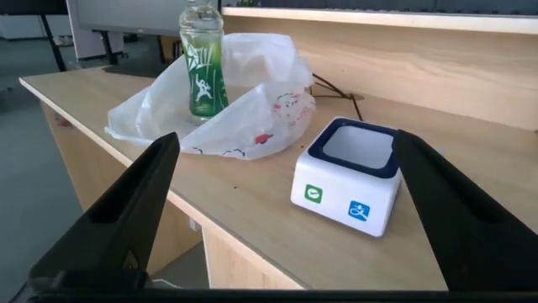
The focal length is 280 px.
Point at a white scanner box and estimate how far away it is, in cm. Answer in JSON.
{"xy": [348, 175], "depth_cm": 25.4}
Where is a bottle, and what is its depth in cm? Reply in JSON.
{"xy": [200, 19], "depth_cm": 40.3}
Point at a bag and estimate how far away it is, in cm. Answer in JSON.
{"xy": [261, 124], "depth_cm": 36.7}
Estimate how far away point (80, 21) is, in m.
0.898
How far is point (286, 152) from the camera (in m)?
0.401
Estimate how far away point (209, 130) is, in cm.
34.7
